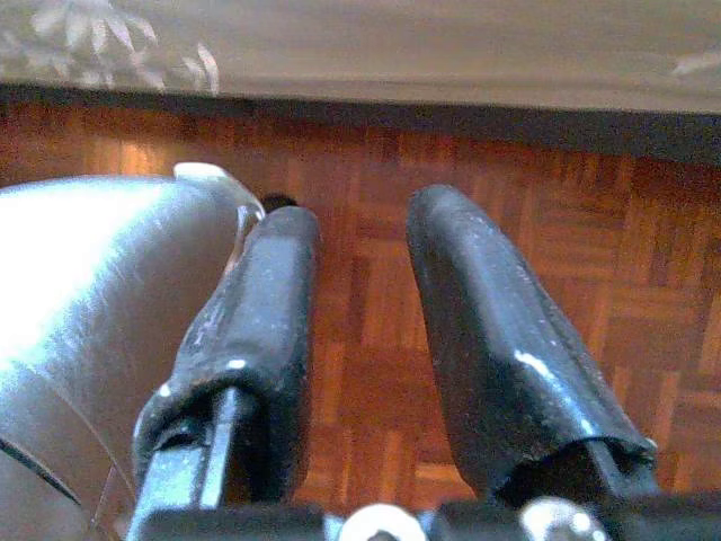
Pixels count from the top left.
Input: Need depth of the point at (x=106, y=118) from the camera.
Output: Approx. 64.3 centimeters.
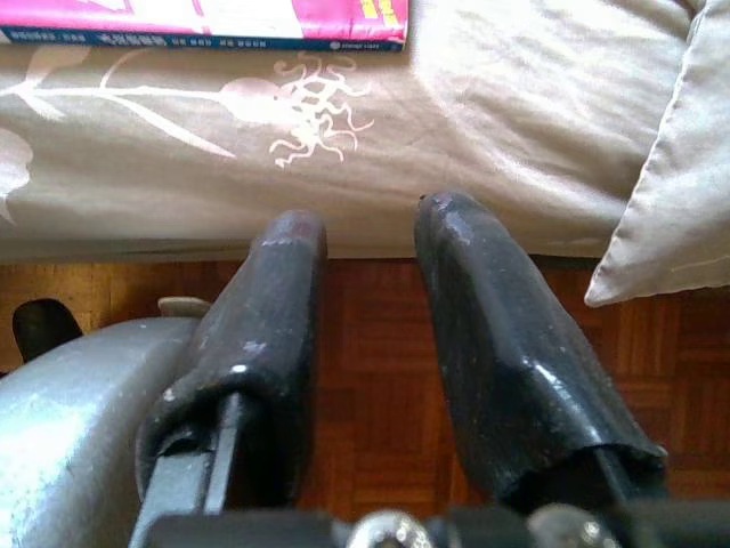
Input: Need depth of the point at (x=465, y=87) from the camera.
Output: Approx. 24.0 centimeters.
